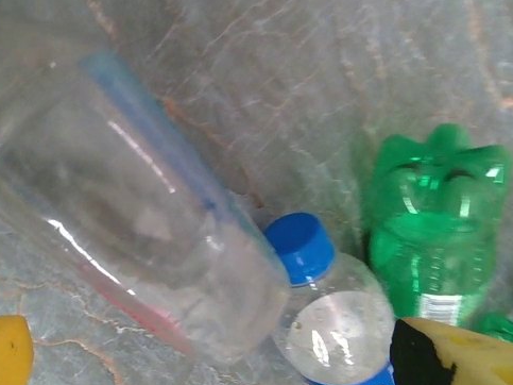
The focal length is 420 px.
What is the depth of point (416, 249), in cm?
20.0
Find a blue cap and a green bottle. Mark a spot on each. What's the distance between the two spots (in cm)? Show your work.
Blue cap: at (297, 237), depth ≈ 18.4 cm
Green bottle: at (437, 193), depth ≈ 18.1 cm
Gap across the image ≈ 6.3 cm
Depth gap = 18.4 - 18.1 = 0.3 cm
Distance = √(gap across the image² + depth gap²) = √(6.3² + 0.3²) = 6.3 cm
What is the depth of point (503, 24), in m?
0.267
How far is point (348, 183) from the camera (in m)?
0.233
